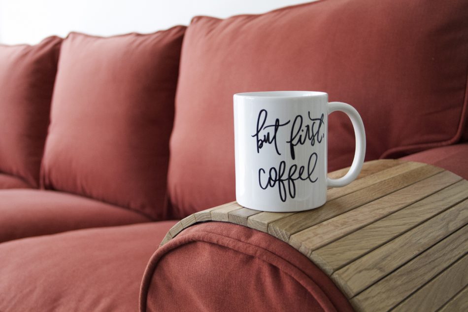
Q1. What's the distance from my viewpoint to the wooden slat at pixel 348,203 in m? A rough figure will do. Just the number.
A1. 0.64

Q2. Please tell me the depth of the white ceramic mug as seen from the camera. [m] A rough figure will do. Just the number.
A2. 0.61

